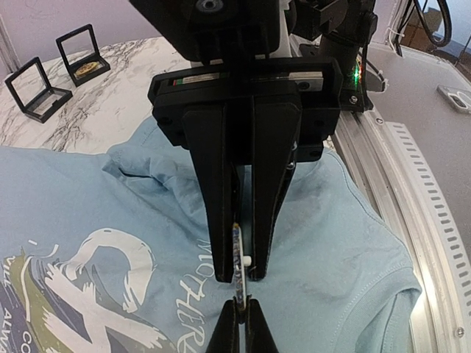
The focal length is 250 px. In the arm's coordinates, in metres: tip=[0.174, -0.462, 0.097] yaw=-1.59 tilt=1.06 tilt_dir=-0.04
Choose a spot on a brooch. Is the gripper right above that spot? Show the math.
Brooch: pixel (239, 268)
Where the gripper would land: (238, 322)
Gap right in the picture: about -0.001 m
Gap up in the picture: about 0.015 m
Picture right, in the arm's axes = (cos(yaw), sin(yaw)) = (cos(-1.59), sin(-1.59)) = (-0.019, -1.000)
Picture up, in the arm's axes = (-sin(yaw), cos(yaw)) = (1.000, -0.019)
Move = gap right * picture right + gap up * picture up = -0.001 * (-0.019, -1.000) + 0.015 * (1.000, -0.019) = (0.015, 0.001) m
Goal = tip + move = (0.174, -0.462) + (0.015, 0.001) = (0.189, -0.461) m
Length of the move = sqrt(0.015^2 + 0.001^2) = 0.015 m
Lined up (within 0.02 m)? 0.015 < 0.02, so yes
